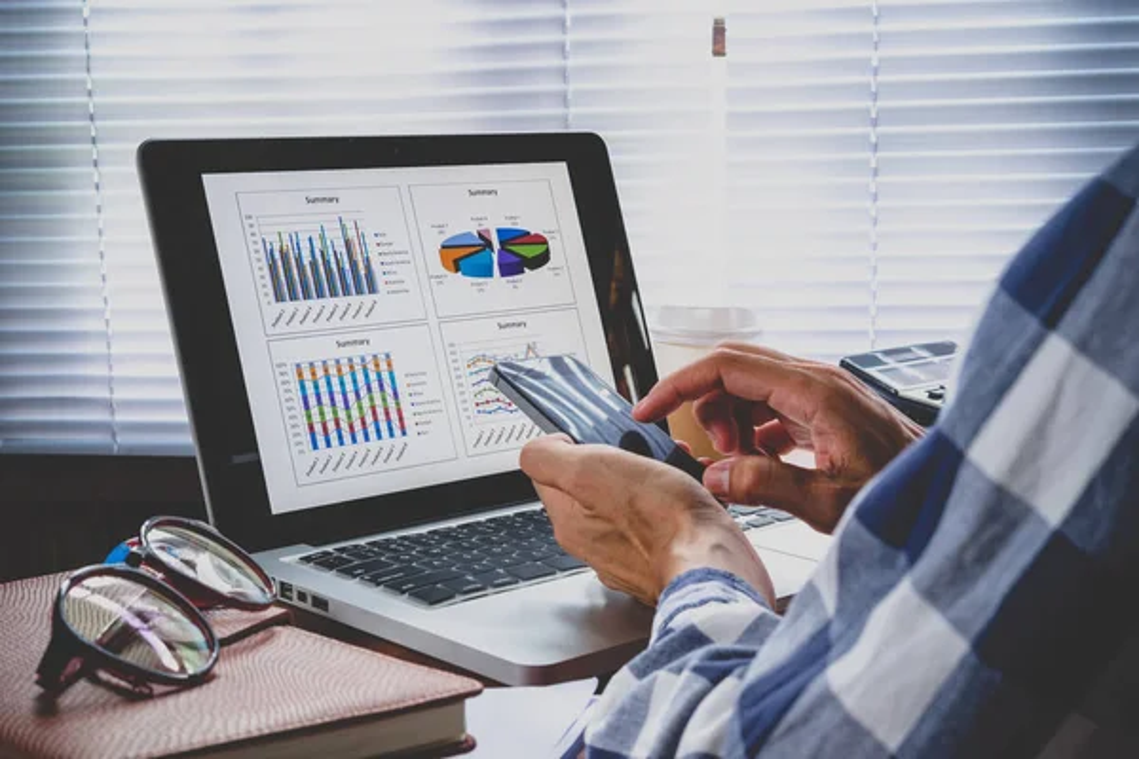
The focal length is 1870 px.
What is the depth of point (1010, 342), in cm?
53.4
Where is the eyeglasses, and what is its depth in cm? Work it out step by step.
Pixel: (150, 610)
Opposite edges: (37, 672), (247, 555)
Span in pixels = sqrt((247 - 37)^2 + (672 - 555)^2) = 240 px
Physical span: about 8.7 cm
Distance from the camera = focal length * physical span / span in pixels = 1870 * 8.7 / 240 = 67.8 cm
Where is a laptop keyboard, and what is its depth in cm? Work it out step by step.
Pixel: (473, 556)
Opposite edges: (298, 560), (788, 518)
Span in pixels = sqrt((788 - 298)^2 + (560 - 518)^2) = 492 px
Physical span: about 21.3 cm
Distance from the camera = focal length * physical span / span in pixels = 1870 * 21.3 / 492 = 81.0 cm
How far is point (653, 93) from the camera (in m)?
1.26
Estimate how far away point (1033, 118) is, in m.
1.25
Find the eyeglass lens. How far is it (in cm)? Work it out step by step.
Pixel: (135, 625)
Opposite edges: (67, 592), (209, 659)
Span in pixels = sqrt((209 - 67)^2 + (659 - 592)^2) = 157 px
Physical span: about 5.6 cm
Distance from the camera = focal length * physical span / span in pixels = 1870 * 5.6 / 157 = 66.7 cm
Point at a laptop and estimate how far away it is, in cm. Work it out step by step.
Pixel: (401, 378)
Opposite edges: (259, 145), (595, 674)
Span in pixels = sqrt((595 - 259)^2 + (674 - 145)^2) = 627 px
Physical span: about 29.6 cm
Distance from the camera = focal length * physical span / span in pixels = 1870 * 29.6 / 627 = 88.3 cm
